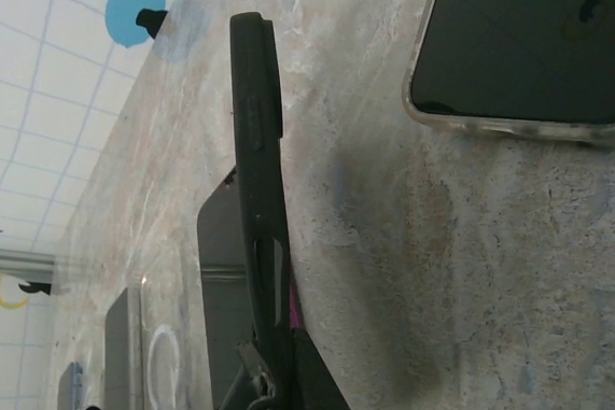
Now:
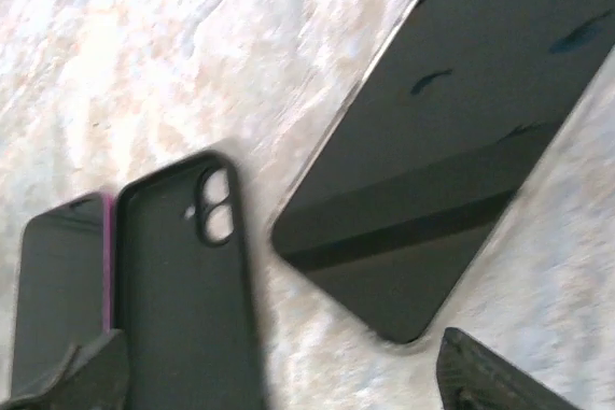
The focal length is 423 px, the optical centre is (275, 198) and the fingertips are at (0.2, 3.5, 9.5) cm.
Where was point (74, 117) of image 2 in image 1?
[215, 119]
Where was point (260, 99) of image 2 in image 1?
out of view
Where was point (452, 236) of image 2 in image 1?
out of view
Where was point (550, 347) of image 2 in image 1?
out of view
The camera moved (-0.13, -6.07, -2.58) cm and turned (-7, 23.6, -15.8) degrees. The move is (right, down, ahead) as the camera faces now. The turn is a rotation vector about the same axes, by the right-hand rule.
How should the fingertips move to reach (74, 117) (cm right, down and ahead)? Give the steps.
In image 1: (215, 119)
Lens distortion: small
With the camera's turn undone = (215, 119) rotated by (7, -23.6, 15.8) degrees = (49, 4)
Disparity in y = 4 − 117 = -113 px
Pixels from centre = 4 − 198 = -194 px
Depth = (focal length × move down − pixels from centre × move ahead) ÷ disparity = (423 × (-6.07) − (-194) × (-2.58)) ÷ (-113) = (-2567.61 − 500.52) ÷ (-113) = -3068.13 ÷ (-113) = 27.2 cm
Right of the camera = (x − centre x) × depth ÷ focal length = (74 − 275) × 27.2 ÷ 423 = -12.9 cm
Down from the camera = (y − centre y) × depth ÷ focal length = (117 − 198) × 27.2 ÷ 423 = -5.2 cm
From the fingertips = (right, down, depth) − fingertips = (-12.9, -5.2, 27.2) − (0.2, 3.5, 9.5) = (-13.1, -8.7, 17.7) cm
Between the fingers? no
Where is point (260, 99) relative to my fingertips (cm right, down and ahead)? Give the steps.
In image 1: out of view, so can't triangulate
Depth by eye ≈ 20.4 cm
Right of the camera = (x − centre x) × depth ÷ focal length = (260 − 275) × 20.4 ÷ 423 = -0.7 cm
Down from the camera = (y − centre y) × depth ÷ focal length = (99 − 198) × 20.4 ÷ 423 = -4.8 cm
From the fingertips = (right, down, depth) − fingertips = (-0.7, -4.8, 20.4) − (0.2, 3.5, 9.5) = (-0.9, -8.3, 10.9) cm
Between the fingers? no
